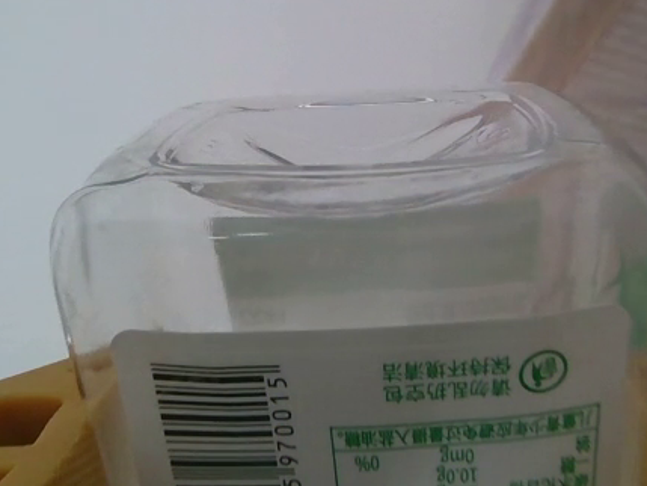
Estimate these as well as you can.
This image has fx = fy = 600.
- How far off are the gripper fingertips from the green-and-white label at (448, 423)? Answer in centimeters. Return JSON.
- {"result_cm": 3.1}
